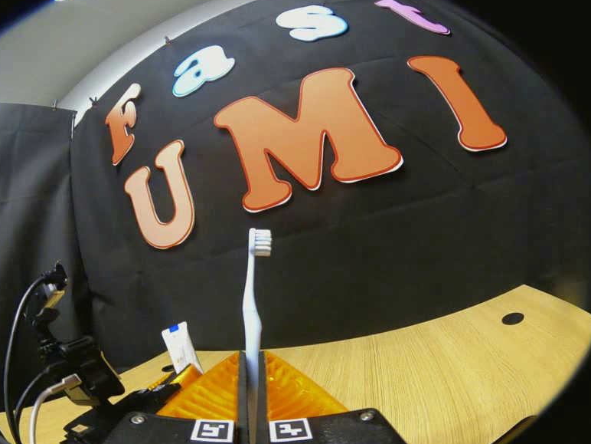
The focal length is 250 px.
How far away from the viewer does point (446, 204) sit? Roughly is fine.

Close to 45 centimetres.

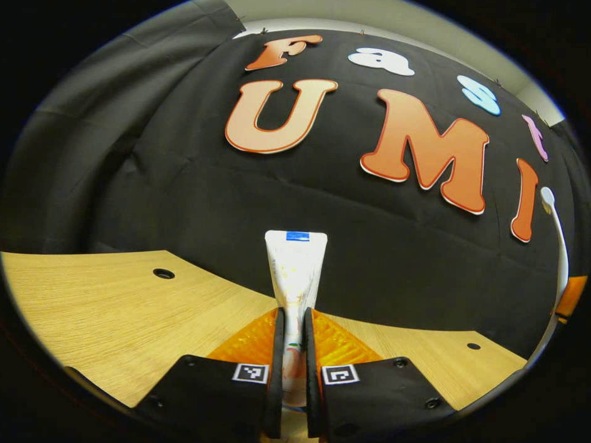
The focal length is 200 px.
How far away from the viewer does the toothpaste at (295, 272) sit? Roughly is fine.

Close to 14 centimetres.

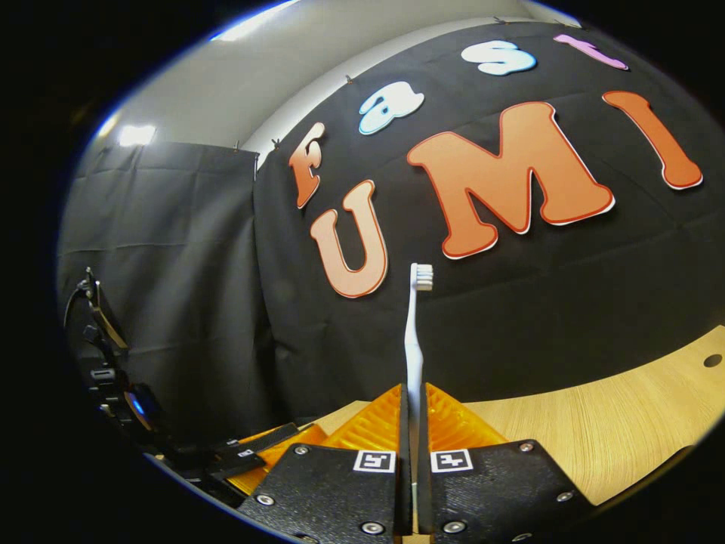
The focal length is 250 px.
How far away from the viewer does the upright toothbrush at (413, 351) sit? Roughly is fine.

Close to 14 centimetres.

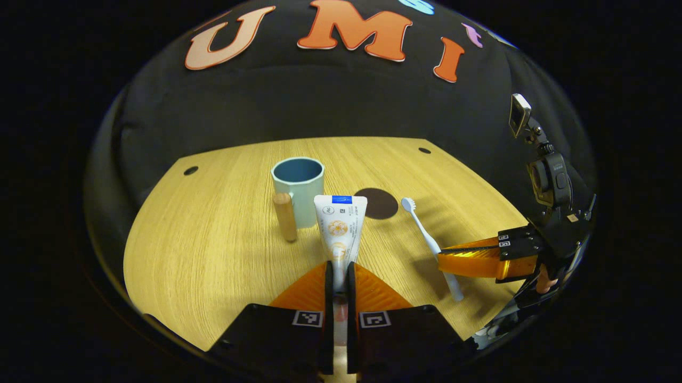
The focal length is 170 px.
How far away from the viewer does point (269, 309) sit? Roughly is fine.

Close to 6 centimetres.

